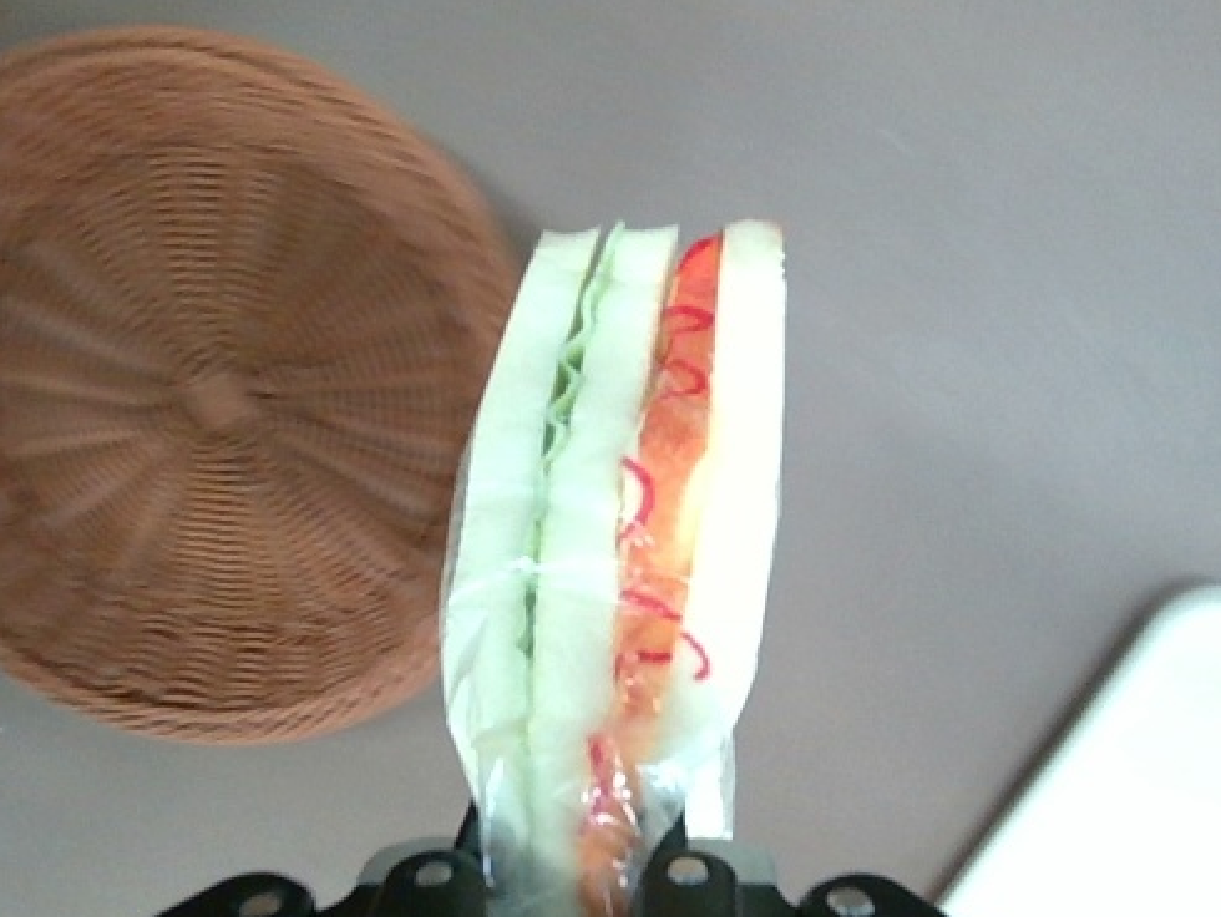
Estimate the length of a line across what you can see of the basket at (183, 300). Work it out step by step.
Physical span ≈ 28.6 cm
Opposite edges: (88, 711), (227, 37)
Span in the image = √((227 - 88)² + (711 - 37)²) = 688 px
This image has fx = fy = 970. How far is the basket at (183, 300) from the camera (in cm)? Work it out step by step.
Depth = focal length · physical span / span in the image = 970 · 28.6 / 688 = 40.3 cm
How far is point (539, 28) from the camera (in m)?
0.40
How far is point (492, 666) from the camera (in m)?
0.14
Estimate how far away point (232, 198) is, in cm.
40.6
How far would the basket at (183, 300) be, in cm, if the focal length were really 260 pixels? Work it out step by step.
Depth = focal length · physical span / span in the image = 260 · 28.6 / 688 = 10.8 cm
